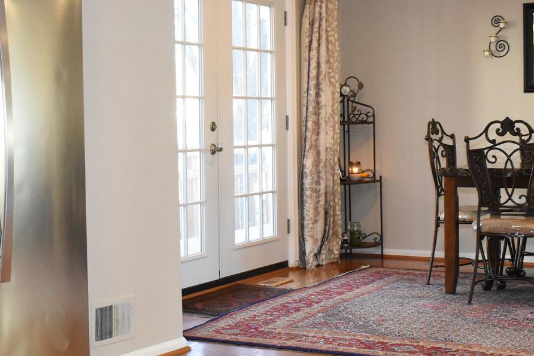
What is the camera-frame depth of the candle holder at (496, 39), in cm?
675.5
